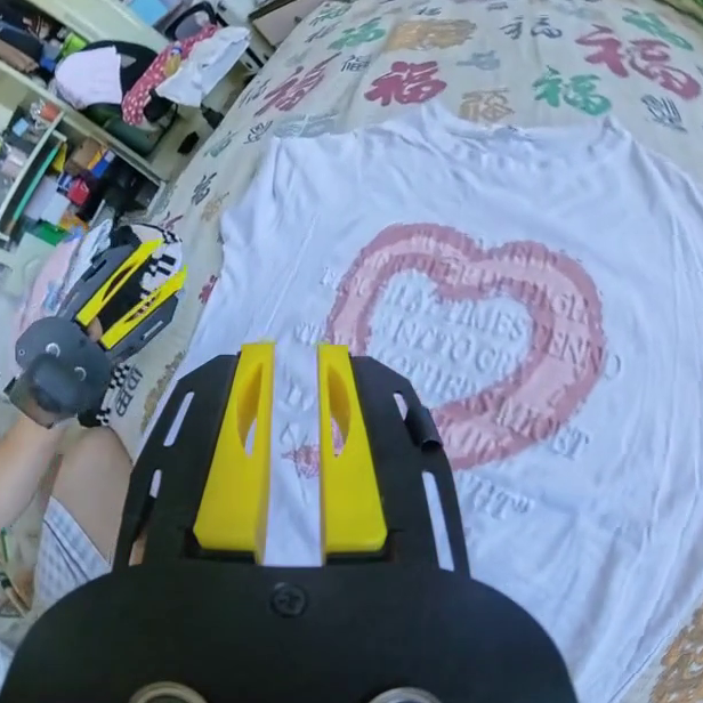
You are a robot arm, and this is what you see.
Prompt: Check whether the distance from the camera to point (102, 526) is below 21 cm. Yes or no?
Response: no

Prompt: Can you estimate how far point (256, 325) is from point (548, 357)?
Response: approximately 29.7 cm

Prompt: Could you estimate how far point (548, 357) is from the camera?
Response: approximately 23.5 cm

